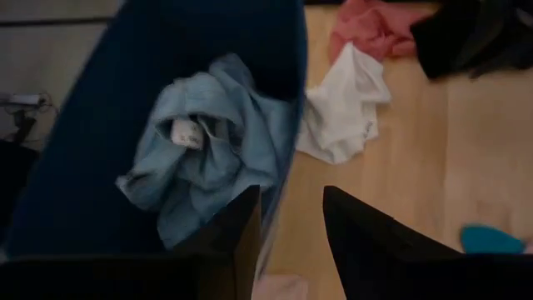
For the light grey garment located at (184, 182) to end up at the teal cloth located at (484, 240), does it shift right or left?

right

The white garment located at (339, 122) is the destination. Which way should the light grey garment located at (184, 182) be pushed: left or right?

right

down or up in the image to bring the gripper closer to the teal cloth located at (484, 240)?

down

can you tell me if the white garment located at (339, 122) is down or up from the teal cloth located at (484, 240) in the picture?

up

